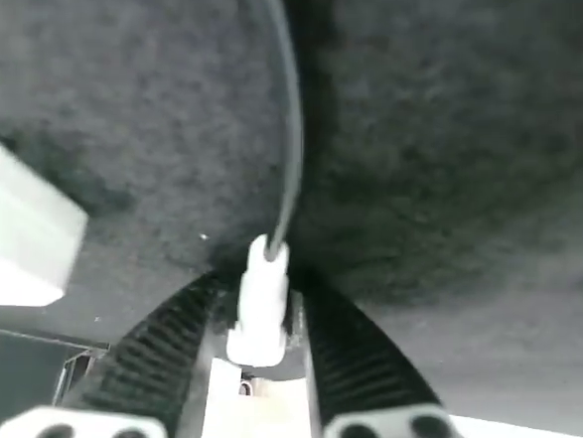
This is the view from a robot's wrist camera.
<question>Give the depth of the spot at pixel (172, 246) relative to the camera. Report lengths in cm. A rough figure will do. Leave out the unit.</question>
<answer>11</answer>
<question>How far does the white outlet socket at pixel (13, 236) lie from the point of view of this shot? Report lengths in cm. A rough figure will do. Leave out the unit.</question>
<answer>8</answer>
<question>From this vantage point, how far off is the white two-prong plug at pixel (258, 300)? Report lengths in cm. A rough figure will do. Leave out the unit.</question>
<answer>11</answer>
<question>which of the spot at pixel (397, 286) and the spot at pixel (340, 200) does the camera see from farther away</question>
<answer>spot at pixel (397, 286)</answer>
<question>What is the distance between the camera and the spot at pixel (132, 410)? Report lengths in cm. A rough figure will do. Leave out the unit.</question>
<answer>8</answer>
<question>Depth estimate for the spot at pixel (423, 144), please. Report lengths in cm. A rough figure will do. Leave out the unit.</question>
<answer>6</answer>
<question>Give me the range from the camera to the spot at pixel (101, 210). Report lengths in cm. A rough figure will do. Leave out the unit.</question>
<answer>9</answer>
